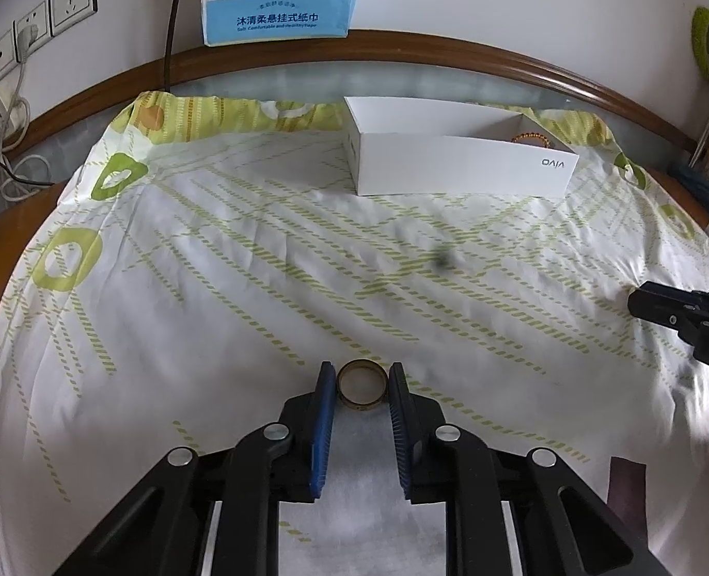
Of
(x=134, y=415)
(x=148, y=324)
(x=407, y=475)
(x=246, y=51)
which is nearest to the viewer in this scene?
(x=407, y=475)

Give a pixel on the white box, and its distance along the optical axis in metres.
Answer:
(458,169), 0.204 metres

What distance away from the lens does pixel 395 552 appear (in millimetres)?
82

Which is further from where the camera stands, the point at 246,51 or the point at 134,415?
the point at 246,51

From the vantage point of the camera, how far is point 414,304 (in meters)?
0.15

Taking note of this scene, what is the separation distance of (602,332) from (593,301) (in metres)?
0.02

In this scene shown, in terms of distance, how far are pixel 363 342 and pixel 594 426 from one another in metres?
0.12

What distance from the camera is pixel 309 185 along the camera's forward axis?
0.727 feet

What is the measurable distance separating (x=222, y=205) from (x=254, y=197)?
2.4 centimetres

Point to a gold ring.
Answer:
(362, 392)

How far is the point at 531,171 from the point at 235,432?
25.8 centimetres

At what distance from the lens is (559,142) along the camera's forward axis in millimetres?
217

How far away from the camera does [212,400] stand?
0.12 meters

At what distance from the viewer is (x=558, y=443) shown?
10.4 cm

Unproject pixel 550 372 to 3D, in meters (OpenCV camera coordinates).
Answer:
(0.094, 0.040, 0.127)

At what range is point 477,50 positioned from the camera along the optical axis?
29.1 cm

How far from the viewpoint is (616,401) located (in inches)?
4.42

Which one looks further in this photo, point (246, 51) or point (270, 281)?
point (246, 51)

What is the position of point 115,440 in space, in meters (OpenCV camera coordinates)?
(-0.106, 0.067, 0.099)
